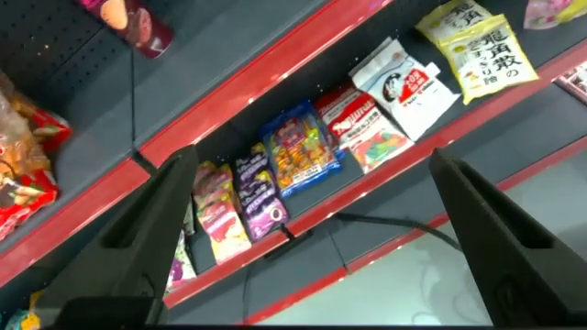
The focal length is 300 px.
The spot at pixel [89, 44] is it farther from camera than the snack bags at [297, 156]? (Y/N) N
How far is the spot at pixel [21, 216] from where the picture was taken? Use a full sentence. The estimated depth of the spot at pixel [21, 216] from the camera is 48.6 centimeters.
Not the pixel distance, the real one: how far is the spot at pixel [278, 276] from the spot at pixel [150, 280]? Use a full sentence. The vector from the spot at pixel [278, 276] to the spot at pixel [150, 280] has a length of 109.7 centimeters.
